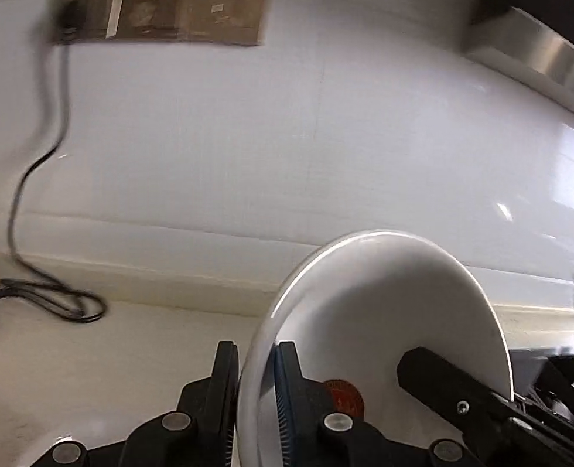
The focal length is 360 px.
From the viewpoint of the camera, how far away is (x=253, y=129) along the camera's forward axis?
401 mm

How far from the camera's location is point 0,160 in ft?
1.192

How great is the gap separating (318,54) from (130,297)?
359mm

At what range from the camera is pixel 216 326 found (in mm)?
383

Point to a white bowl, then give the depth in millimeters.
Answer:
(377, 311), 154 millimeters

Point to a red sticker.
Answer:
(342, 396)

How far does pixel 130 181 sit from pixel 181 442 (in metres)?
0.382

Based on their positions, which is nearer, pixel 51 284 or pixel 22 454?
pixel 22 454

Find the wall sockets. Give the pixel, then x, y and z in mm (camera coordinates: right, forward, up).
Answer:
[166, 8], at (-127, 329, 252)

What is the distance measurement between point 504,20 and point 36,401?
0.580m

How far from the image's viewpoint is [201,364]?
1.033 feet

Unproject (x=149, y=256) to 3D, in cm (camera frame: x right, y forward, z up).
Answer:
(-16.3, 41.0, -2.7)

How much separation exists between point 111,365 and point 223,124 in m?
0.280

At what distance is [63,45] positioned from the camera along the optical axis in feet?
1.106

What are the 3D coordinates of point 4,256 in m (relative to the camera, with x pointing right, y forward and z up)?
(-0.362, 0.363, -0.025)

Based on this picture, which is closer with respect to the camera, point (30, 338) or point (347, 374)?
point (347, 374)

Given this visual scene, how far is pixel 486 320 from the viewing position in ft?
0.483

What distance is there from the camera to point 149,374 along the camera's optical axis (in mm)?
282

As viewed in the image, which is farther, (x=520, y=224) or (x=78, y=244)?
(x=520, y=224)

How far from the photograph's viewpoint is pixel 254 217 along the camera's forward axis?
1.404 ft
